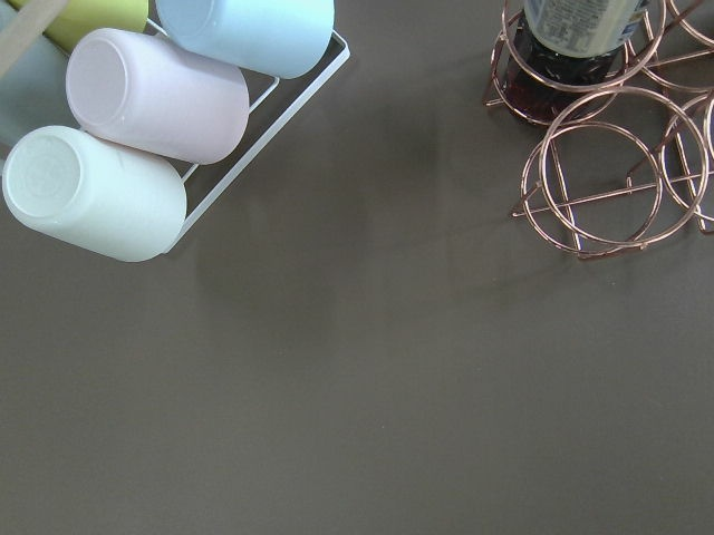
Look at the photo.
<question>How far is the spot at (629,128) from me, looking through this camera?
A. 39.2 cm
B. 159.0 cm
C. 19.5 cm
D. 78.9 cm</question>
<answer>A.</answer>
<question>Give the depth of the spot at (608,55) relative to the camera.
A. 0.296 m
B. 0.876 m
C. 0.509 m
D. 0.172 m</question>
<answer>A.</answer>
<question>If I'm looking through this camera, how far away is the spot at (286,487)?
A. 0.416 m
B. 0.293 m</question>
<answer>A.</answer>
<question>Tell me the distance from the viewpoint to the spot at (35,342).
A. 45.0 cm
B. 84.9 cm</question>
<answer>A.</answer>
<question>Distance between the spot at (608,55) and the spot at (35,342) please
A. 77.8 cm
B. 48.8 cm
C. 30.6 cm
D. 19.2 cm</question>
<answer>B.</answer>
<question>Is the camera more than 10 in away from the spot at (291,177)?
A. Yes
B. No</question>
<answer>A.</answer>
